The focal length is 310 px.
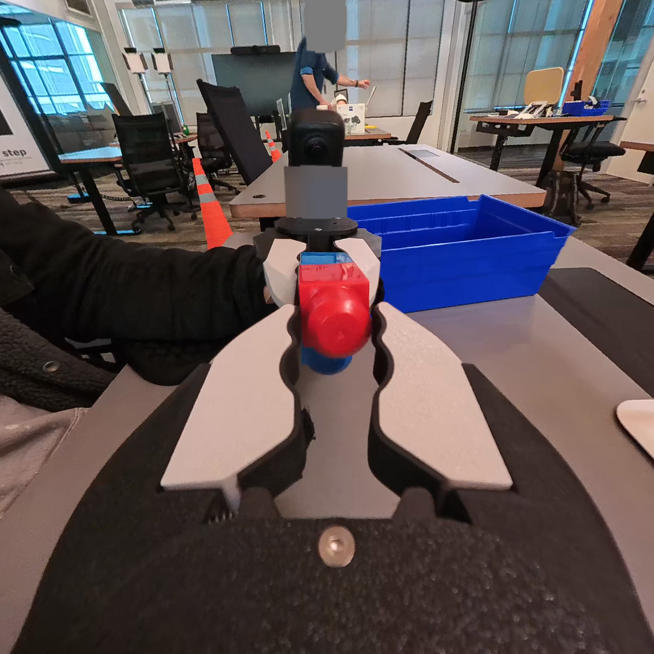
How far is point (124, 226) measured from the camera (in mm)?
3301

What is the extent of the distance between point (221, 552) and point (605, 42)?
510.0 cm

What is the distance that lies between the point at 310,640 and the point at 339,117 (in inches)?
11.27

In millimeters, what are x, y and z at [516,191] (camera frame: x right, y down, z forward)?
(453, -322, 729)

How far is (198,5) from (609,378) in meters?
7.44

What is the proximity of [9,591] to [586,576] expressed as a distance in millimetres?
310

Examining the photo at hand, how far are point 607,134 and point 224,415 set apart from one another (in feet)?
22.27

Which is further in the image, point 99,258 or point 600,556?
point 99,258

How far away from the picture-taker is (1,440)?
0.26 m

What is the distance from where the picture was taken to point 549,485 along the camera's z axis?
61 millimetres

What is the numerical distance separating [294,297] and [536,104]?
3585mm

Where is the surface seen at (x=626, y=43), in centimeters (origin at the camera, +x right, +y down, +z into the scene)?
(405.1, -384.2, 410.4)

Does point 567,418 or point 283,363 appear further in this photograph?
point 567,418

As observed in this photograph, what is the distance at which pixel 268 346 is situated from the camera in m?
0.10

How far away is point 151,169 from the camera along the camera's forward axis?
9.700ft

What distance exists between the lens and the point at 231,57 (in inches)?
189.22

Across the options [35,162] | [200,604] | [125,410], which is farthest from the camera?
[35,162]

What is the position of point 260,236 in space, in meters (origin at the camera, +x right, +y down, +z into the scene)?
(-0.054, -0.072, 0.251)

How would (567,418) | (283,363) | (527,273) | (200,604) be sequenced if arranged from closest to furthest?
(200,604)
(283,363)
(567,418)
(527,273)

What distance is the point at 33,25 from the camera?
4.57 metres

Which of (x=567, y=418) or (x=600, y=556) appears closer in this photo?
(x=600, y=556)

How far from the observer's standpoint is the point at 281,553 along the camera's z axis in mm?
49

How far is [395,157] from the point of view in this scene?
1313 mm
